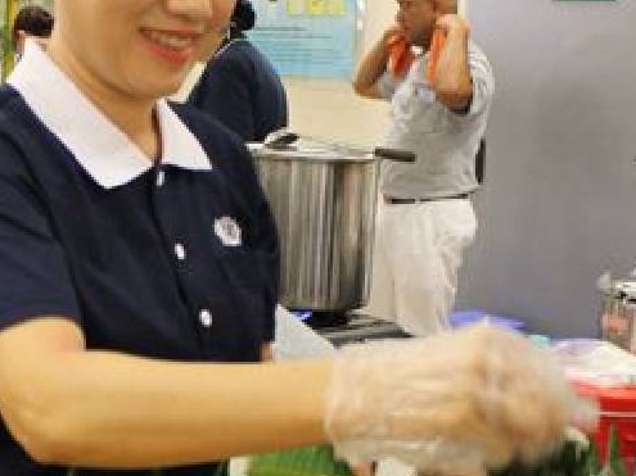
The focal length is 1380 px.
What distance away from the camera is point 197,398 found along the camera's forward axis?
3.40ft

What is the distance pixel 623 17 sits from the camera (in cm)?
504

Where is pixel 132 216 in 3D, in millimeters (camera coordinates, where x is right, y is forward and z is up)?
(-182, 1355, 21)

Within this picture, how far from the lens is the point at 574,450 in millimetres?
1198

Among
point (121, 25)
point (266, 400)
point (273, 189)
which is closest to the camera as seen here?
point (266, 400)

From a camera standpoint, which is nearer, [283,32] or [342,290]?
[342,290]

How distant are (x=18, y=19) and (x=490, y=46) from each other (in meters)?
1.88

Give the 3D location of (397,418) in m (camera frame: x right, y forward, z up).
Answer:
(0.06, 1.00, -0.13)

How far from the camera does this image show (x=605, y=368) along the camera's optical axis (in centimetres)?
265

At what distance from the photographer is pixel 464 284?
5.75 meters

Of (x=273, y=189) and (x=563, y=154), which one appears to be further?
(x=563, y=154)

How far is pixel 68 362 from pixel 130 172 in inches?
13.1

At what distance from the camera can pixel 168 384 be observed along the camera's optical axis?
1040 mm

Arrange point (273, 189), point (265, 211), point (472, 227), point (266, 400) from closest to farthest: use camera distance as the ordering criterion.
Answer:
point (266, 400) → point (265, 211) → point (273, 189) → point (472, 227)

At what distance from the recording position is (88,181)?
1.33 meters

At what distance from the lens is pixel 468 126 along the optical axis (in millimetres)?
4845

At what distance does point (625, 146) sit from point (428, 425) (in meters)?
4.22

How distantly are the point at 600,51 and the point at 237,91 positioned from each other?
146 cm

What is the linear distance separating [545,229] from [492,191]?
308 millimetres

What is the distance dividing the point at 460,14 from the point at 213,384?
15.1 feet

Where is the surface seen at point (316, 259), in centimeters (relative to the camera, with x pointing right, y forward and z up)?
(0, 280, -4)

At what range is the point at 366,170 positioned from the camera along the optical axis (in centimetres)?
281

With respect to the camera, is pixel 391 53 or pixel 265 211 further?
pixel 391 53
